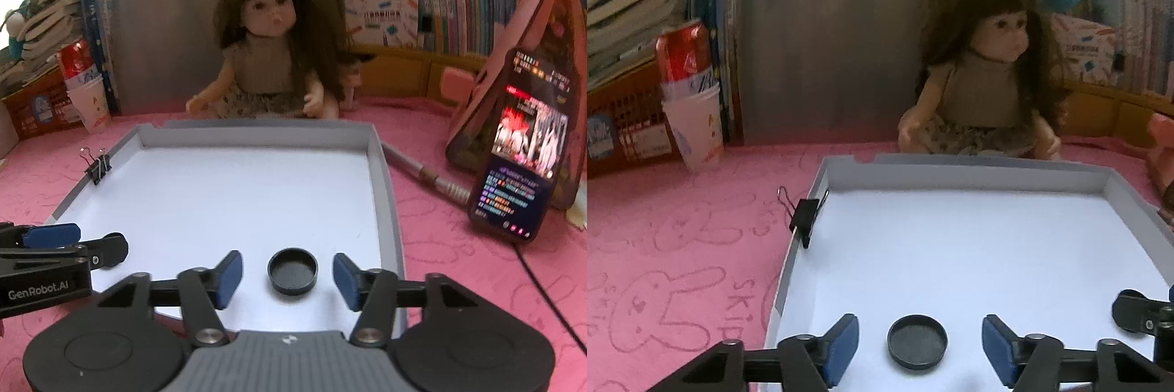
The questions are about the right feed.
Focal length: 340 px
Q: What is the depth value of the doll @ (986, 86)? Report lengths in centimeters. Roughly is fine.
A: Estimated at 34 cm.
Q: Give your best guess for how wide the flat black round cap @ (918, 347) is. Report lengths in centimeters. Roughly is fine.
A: 3 cm
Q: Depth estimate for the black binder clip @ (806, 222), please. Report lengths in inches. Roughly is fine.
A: Roughly 9 in from the viewpoint.
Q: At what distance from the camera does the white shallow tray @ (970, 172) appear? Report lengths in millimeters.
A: 313 mm, roughly.
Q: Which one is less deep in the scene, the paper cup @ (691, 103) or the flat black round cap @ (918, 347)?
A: The flat black round cap is closer to the camera.
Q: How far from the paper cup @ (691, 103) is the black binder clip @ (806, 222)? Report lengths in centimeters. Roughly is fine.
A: Approximately 23 cm.
